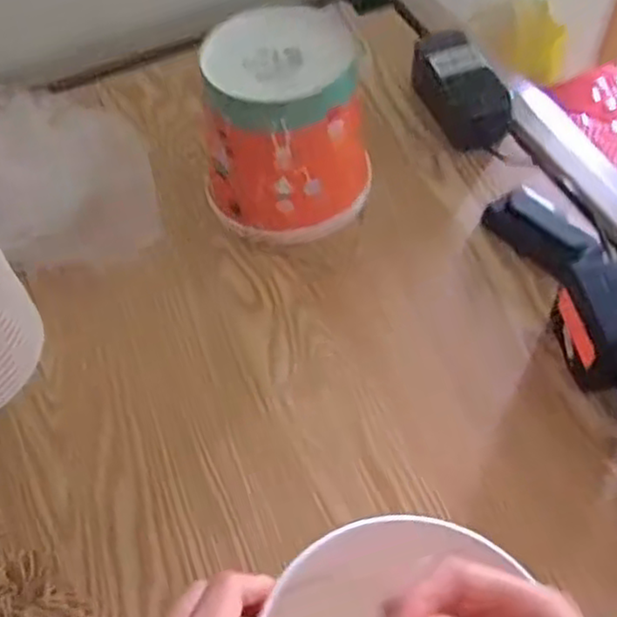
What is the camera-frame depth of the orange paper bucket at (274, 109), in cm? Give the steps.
Edge pixels: (284, 6), (284, 241)
True size across the line of sight ~ 21.0 cm
Apparent size = 241 - 6 = 235 px
Focal length ~ 700 px
Distance from the camera = focal length * true size / apparent size = 700 * 21.0 / 235 = 62.6 cm
